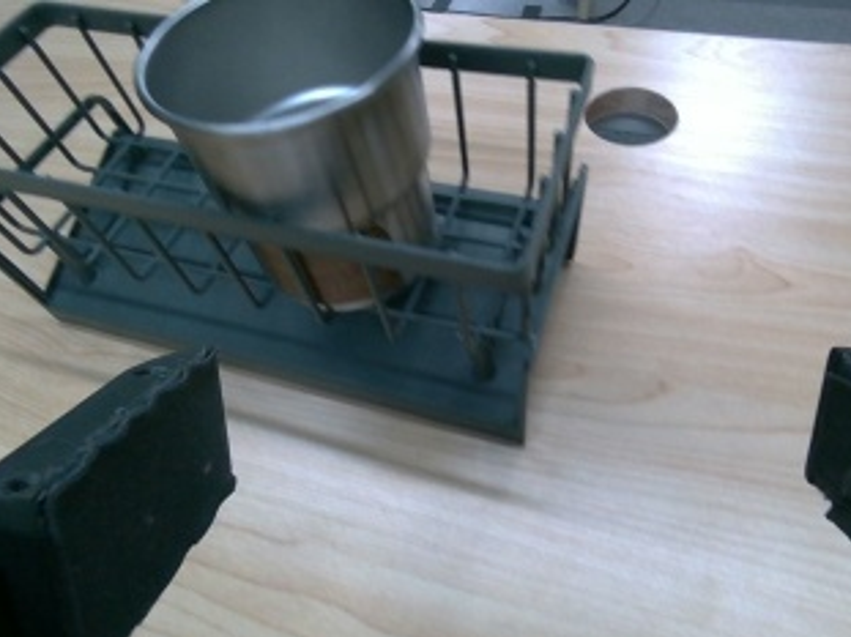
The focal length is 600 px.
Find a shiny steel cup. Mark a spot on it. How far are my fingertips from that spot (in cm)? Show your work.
Where the fingertips would meet: at (514, 362), depth ≈ 11.2 cm
Shiny steel cup: at (280, 86), depth ≈ 20.1 cm
Forward = object depth − fingertip depth = 20.1 − 11.2 = 8.9 cm
Right of the fingertips ≈ -7.2 cm
Down from the fingertips ≈ -8.8 cm
Straight-line distance = √(forward² + right² + down²) = √(8.9² + (-7.2)² + (-8.8)²) = 14.4 cm
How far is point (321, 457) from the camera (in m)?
0.234
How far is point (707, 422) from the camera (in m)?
0.228
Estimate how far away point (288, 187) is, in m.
0.155
